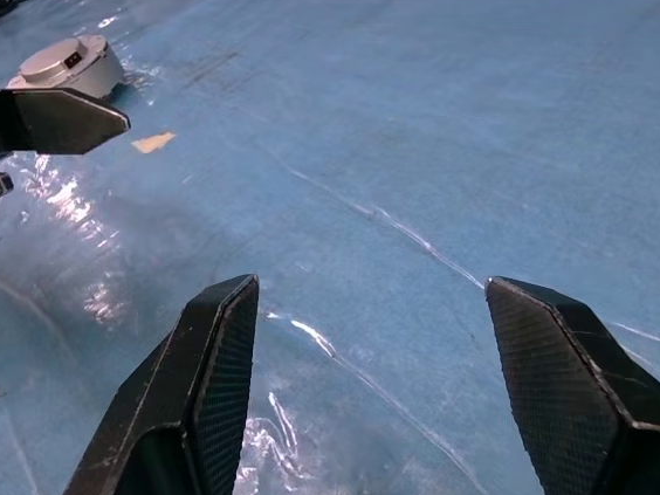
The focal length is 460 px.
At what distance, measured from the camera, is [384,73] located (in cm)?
30.6

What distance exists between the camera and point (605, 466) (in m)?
0.063

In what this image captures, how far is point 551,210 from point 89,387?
0.203m

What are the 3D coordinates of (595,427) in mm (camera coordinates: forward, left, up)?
(65, -37, -25)

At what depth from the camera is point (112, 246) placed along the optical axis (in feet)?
0.816

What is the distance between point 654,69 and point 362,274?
0.616 feet

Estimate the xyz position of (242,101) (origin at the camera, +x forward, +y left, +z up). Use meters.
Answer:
(0.329, 0.062, 0.105)

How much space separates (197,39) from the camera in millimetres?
445

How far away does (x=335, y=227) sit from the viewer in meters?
0.216

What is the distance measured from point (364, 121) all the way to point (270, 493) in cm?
20.2

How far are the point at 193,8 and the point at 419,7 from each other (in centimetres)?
28.6

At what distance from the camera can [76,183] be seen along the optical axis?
12.09 inches

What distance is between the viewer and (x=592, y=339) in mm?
73

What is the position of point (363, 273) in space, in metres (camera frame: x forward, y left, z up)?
(0.193, -0.014, -0.011)

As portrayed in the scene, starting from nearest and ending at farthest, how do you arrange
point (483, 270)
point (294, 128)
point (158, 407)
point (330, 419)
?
point (158, 407), point (330, 419), point (483, 270), point (294, 128)

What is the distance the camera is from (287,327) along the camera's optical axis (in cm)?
18.3

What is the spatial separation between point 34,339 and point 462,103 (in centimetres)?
25.1

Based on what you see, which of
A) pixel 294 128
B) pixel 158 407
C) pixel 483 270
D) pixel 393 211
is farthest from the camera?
pixel 294 128

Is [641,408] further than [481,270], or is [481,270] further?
[481,270]

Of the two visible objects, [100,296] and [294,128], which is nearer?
[100,296]

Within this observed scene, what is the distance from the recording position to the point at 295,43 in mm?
375

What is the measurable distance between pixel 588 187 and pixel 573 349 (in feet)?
0.483
